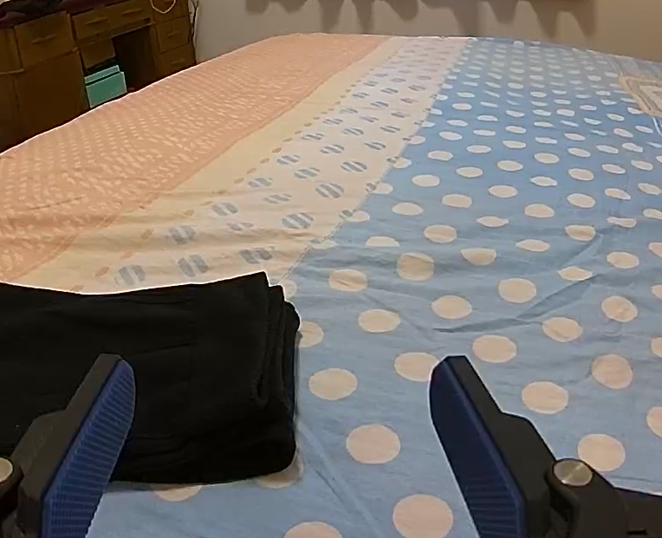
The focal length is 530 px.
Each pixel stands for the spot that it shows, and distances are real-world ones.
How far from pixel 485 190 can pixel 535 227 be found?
0.090 metres

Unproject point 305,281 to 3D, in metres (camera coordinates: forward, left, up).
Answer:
(0.444, 0.021, -0.011)

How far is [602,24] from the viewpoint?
5.997 feet

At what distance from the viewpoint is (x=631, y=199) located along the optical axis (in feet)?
1.740

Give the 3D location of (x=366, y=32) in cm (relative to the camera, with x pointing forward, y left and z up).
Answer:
(224.5, -17.5, 106.5)

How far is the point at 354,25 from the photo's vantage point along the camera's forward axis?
224.2cm

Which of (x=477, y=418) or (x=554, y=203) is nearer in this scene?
(x=477, y=418)

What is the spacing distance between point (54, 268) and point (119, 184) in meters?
0.182

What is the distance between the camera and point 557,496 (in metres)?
0.073

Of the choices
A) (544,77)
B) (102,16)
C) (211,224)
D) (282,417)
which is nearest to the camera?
(282,417)

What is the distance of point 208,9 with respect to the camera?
2.418 meters

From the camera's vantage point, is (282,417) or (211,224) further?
(211,224)

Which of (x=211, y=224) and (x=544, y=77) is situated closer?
(x=211, y=224)

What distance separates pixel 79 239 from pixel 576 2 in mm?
2123

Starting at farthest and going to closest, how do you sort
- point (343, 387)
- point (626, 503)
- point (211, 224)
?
point (211, 224) > point (343, 387) > point (626, 503)

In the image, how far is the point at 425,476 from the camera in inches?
11.14

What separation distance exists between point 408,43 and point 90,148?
919 mm

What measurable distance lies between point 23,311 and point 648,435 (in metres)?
0.443

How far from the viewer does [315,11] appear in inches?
89.17

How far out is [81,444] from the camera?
3.22 inches

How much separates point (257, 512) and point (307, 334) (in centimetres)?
15.0

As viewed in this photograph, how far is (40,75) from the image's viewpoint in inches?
66.22

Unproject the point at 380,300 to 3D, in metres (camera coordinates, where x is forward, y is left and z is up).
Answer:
(0.420, -0.039, -0.025)
